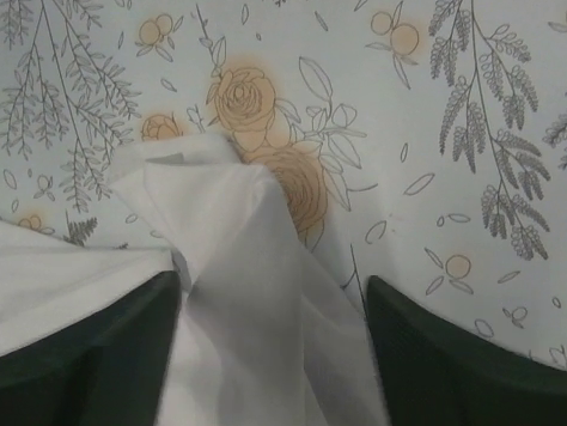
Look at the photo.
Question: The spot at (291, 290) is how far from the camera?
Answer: about 171 mm

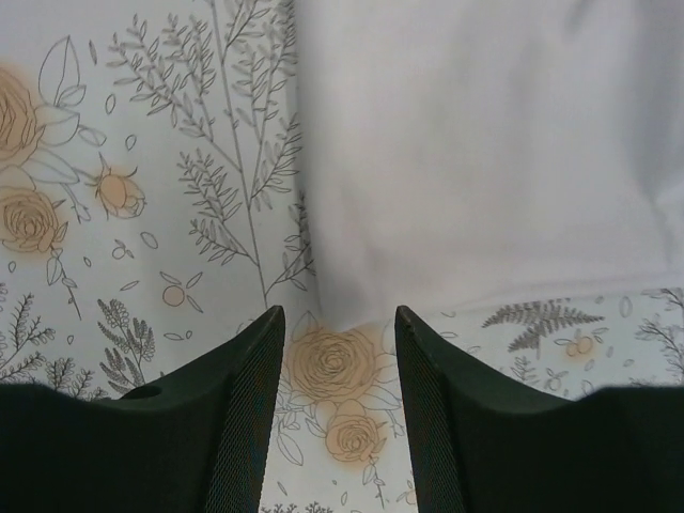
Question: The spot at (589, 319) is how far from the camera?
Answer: about 202 mm

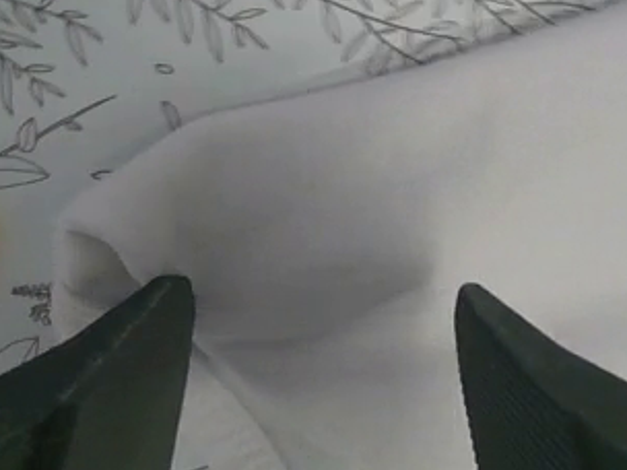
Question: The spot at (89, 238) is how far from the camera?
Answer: about 148 mm

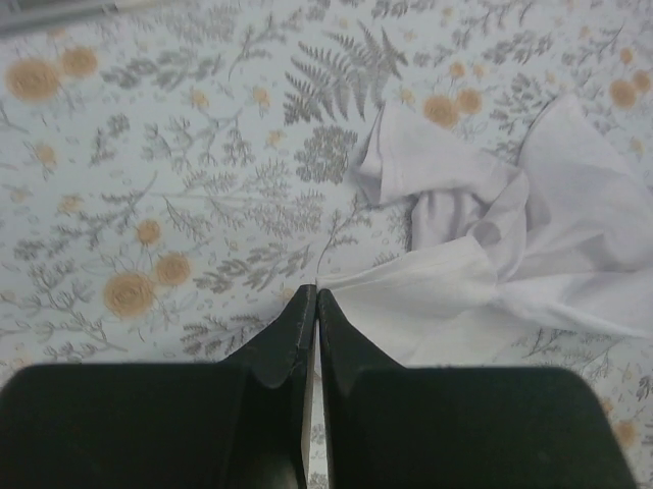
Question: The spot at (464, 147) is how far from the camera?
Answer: about 430 mm

